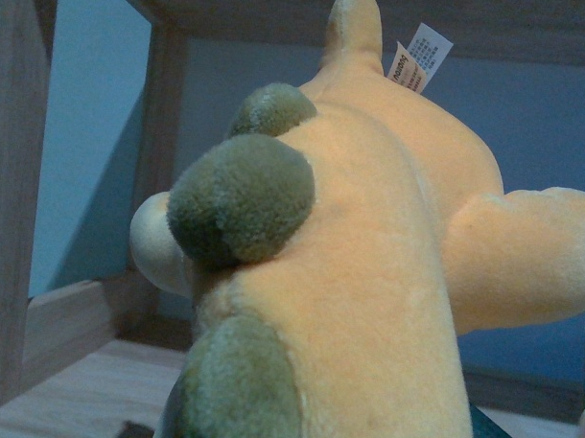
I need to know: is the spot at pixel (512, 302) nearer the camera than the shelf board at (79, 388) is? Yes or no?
yes
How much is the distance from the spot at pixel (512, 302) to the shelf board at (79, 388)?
36.1 cm
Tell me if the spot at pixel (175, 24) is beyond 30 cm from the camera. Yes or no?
yes
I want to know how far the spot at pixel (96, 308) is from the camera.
41.0 cm
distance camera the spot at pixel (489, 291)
11.9 cm
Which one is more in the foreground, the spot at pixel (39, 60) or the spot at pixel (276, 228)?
the spot at pixel (276, 228)
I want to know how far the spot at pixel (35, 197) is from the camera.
30.4 cm
